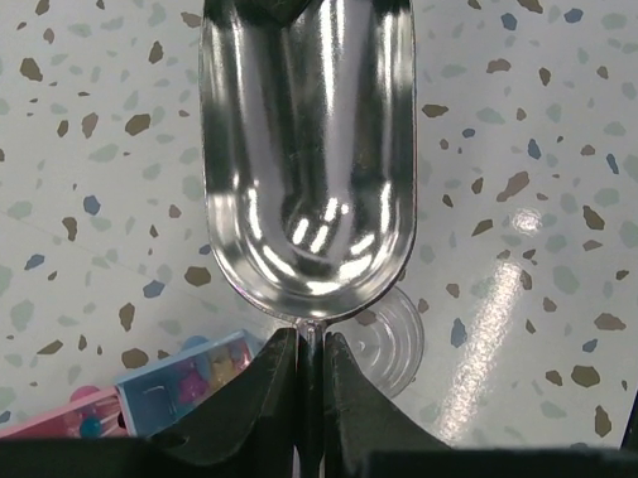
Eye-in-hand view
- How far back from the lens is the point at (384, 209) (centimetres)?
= 14.2
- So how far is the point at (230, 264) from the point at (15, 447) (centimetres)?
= 11.1
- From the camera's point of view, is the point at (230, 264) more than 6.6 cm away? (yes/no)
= Yes
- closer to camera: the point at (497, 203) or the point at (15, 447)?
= point at (15, 447)
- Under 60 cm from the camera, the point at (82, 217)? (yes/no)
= Yes
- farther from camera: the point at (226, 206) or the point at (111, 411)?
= point at (111, 411)
